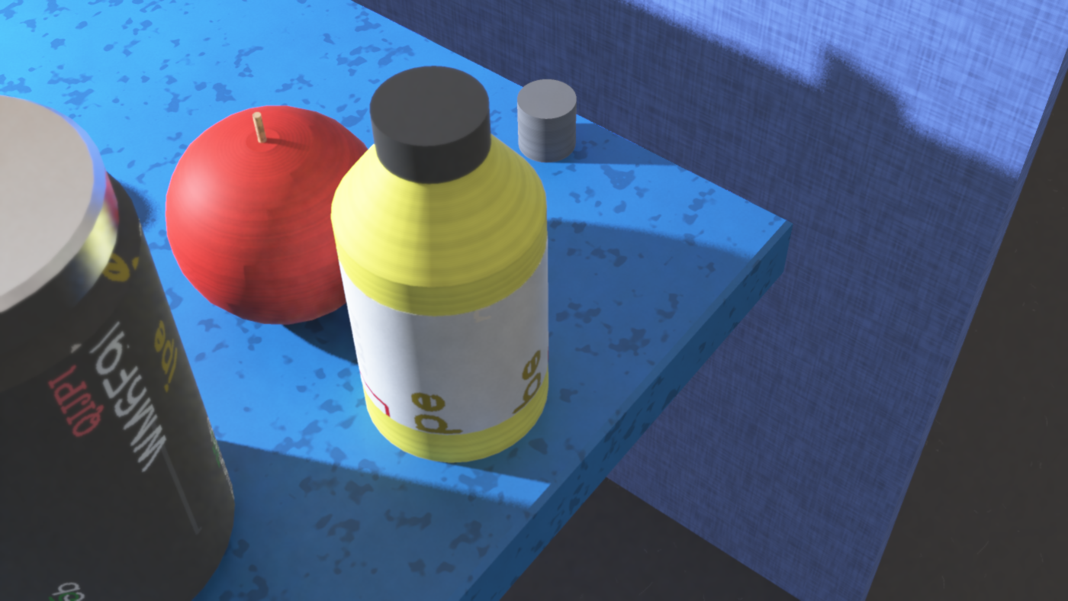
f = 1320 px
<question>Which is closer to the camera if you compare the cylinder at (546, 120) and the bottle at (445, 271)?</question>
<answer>The bottle.</answer>
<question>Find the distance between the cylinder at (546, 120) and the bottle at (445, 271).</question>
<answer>0.146 m.</answer>
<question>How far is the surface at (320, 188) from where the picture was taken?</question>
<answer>0.395 m.</answer>
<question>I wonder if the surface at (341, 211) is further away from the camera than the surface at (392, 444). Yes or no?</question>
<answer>No.</answer>
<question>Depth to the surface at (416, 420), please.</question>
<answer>0.387 m.</answer>
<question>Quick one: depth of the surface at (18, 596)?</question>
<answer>0.331 m.</answer>
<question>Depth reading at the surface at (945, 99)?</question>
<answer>0.757 m.</answer>
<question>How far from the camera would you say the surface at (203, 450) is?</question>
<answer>0.349 m.</answer>
